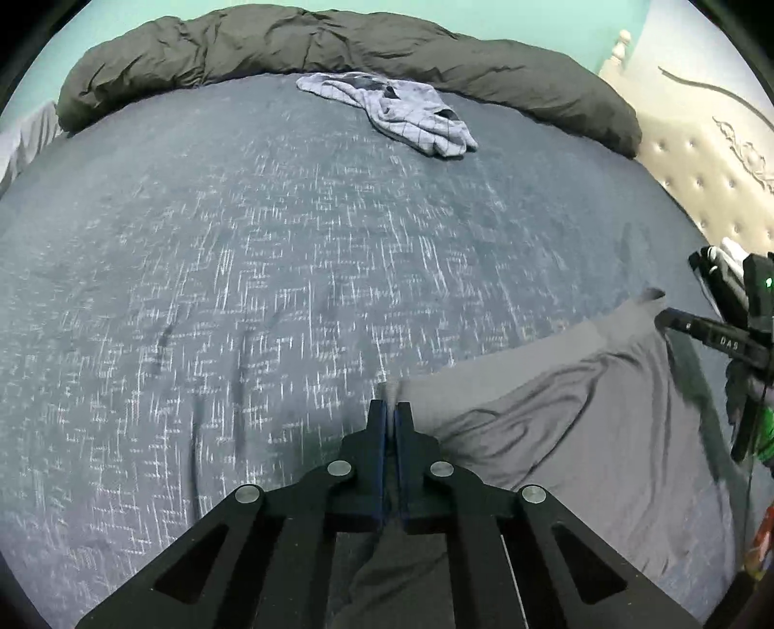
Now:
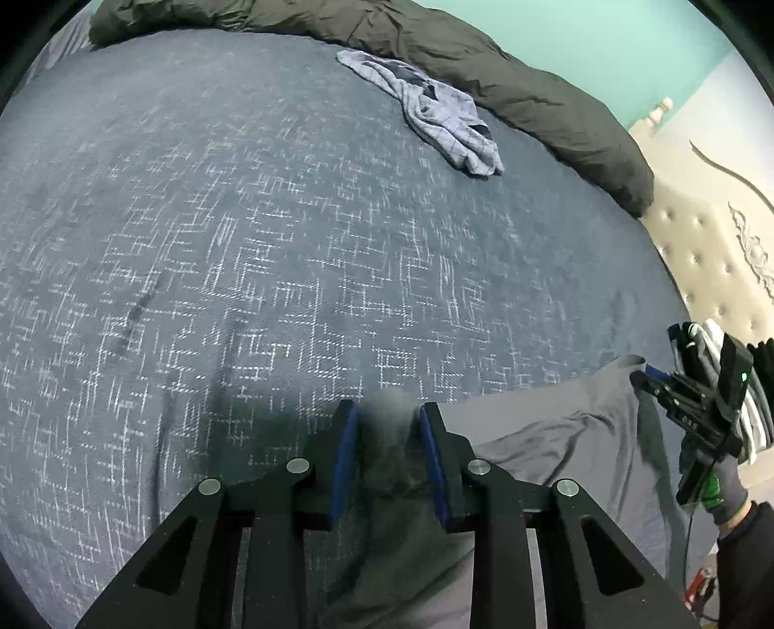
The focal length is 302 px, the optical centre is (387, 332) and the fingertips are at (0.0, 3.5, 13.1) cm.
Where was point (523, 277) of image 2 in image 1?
[513, 238]
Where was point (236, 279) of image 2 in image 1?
[241, 297]
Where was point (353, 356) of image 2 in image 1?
[350, 337]
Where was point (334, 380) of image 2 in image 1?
[335, 359]
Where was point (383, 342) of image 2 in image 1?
[375, 321]
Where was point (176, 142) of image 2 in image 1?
[170, 201]
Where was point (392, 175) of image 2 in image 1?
[365, 179]
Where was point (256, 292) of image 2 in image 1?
[258, 303]
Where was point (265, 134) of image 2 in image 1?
[244, 174]
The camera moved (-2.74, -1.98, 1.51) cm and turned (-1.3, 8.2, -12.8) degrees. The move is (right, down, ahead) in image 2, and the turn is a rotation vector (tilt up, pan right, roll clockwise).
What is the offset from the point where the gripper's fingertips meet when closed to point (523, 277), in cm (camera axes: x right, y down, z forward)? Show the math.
In image 1: (513, 238)
Lens distortion: significant, but it mostly cancels in the depth
Without the rotation = (513, 238) rotated by (1.3, -8.2, 12.8) degrees = (483, 260)
Disparity in x = 483 - 523 = -40 px
Pixels from centre = 483 - 387 = 96 px
Depth = (focal length * move right - pixels from centre * move ahead) / disparity = (302 * (-2.74) - 96 * 1.51) / (-40) = (-827.48 - 144.96) / (-40) = -972.44 / (-40) = 24.3 cm
Right of the camera ≈ 11.9 cm
Down from the camera ≈ -4.8 cm
Offset = (right, down, depth) - fingertips = (11.9, -4.8, 24.3) - (0.0, 3.5, 13.1) = (11.9, -8.3, 11.2) cm
Between the fingers? no
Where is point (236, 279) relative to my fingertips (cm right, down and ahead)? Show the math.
In image 1: (241, 297)
Lens distortion: significant, but it mostly cancels in the depth
Without the rotation = (241, 297) rotated by (1.3, -8.2, 12.8) degrees = (197, 247)
Disparity in x = 197 - 236 = -39 px
Pixels from centre = 197 - 387 = -190 px
Depth = (focal length * move right - pixels from centre * move ahead) / disparity = (302 * (-2.74) - (-190) * 1.51) / (-39) = (-827.48 - (-286.9)) / (-39) = -540.58 / (-39) = 13.9 cm
Right of the camera ≈ -7.8 cm
Down from the camera ≈ -2.7 cm
Offset = (right, down, depth) - fingertips = (-7.8, -2.7, 13.9) - (0.0, 3.5, 13.1) = (-7.8, -6.2, 0.8) cm
Between the fingers? no
